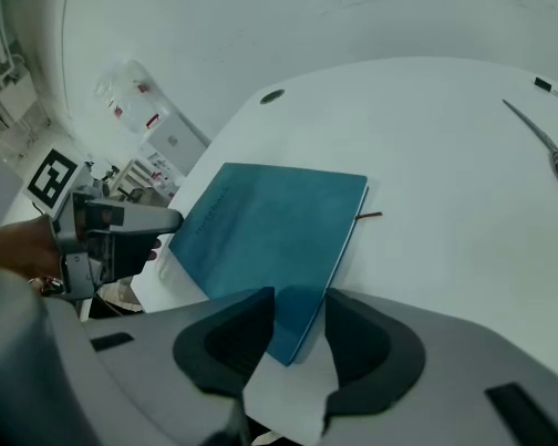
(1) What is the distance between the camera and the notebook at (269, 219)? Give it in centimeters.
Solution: 15.2 centimeters
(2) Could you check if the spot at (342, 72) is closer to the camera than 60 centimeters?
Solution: Yes
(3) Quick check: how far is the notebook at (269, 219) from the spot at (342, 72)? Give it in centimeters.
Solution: 38.3 centimeters
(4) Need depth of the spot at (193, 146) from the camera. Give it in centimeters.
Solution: 105.7 centimeters
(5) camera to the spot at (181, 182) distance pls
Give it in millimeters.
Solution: 1164 millimeters
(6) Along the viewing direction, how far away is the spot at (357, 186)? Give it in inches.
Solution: 5.1 inches
